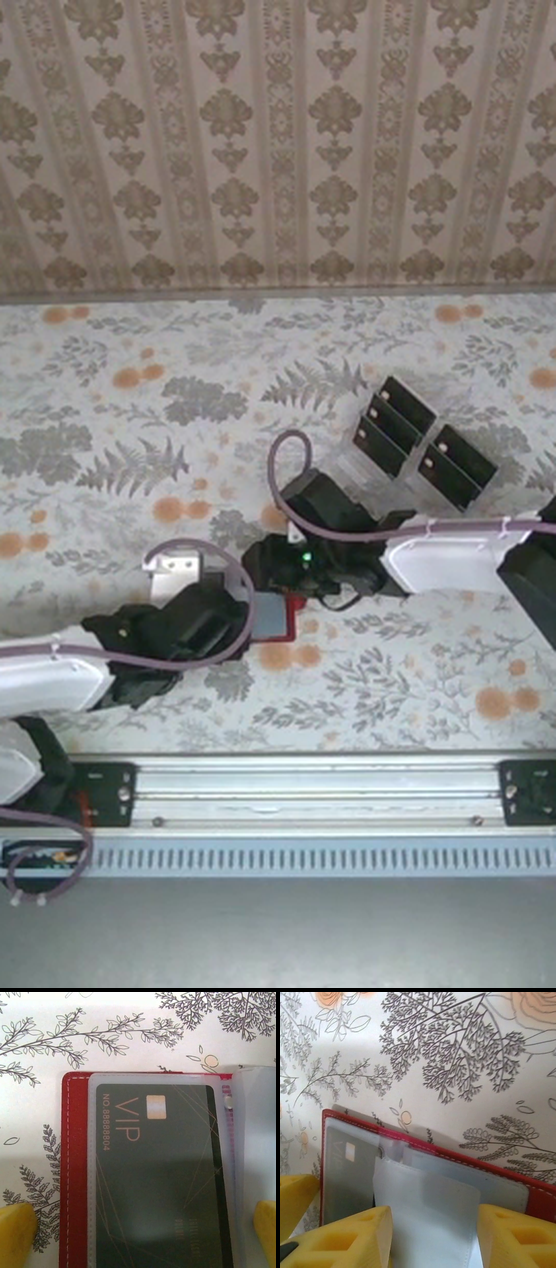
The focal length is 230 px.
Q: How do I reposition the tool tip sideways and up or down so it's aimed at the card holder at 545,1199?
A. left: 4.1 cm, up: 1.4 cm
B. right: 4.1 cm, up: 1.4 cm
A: B. right: 4.1 cm, up: 1.4 cm
